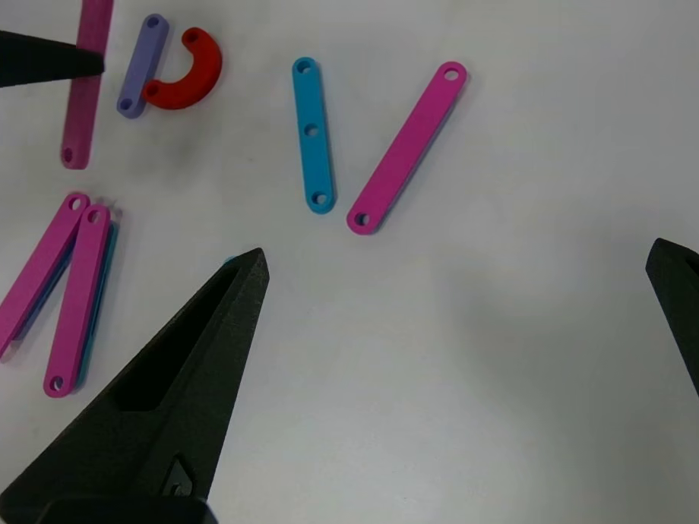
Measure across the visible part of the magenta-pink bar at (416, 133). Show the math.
Real span ≈ 13.0 cm
Edges: (355, 232), (460, 64)
Span in the image = √((460 - 355)² + (232 - 64)²) = 198 px
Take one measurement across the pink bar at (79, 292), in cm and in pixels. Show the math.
Real span ≈ 12.9 cm
Edges: (57, 397), (99, 205)
Span in the image = √((99 - 57)² + (397 - 205)²) = 197 px
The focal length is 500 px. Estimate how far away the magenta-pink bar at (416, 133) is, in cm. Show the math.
Depth = focal length × real span / span in the image = 500 × 13.0 / 198 = 32.8 cm
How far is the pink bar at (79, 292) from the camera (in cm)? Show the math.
Depth = focal length × real span / span in the image = 500 × 12.9 / 197 = 32.7 cm
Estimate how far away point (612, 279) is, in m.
0.285
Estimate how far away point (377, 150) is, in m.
0.329
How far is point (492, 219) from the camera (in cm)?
30.5
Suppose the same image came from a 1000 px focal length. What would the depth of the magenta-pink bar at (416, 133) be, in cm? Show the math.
Depth = focal length × real span / span in the image = 1000 × 13.0 / 198 = 65.7 cm
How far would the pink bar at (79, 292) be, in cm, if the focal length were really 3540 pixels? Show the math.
Depth = focal length × real span / span in the image = 3540 × 12.9 / 197 = 231.8 cm
